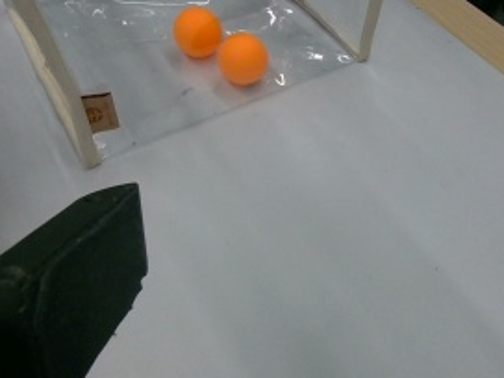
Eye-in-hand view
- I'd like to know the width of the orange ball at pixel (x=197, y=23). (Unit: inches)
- Maybe 1.6 in.
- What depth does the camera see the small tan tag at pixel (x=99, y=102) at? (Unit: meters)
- The depth is 0.243 m.
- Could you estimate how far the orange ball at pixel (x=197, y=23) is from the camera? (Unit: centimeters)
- 32.8 cm.
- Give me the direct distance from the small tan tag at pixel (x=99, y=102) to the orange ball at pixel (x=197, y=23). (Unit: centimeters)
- Around 12.3 cm.
